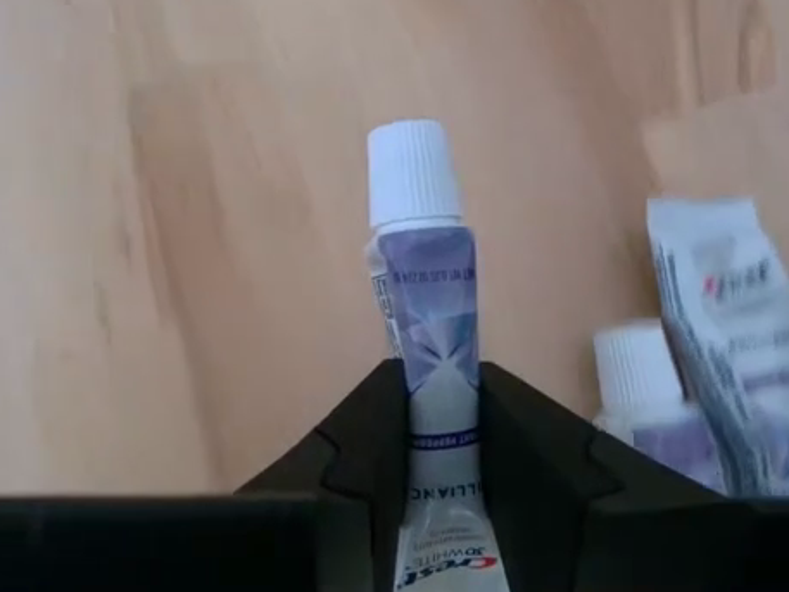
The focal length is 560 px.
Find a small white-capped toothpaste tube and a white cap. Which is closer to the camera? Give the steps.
Small white-capped toothpaste tube: at (732, 311), depth ≈ 12.6 cm
White cap: at (413, 183), depth ≈ 9.4 cm
Comparison: 9.4 < 12.6
Closer to the camera: white cap
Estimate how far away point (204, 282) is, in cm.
15.7
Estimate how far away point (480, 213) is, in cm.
15.4
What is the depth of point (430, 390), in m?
0.090
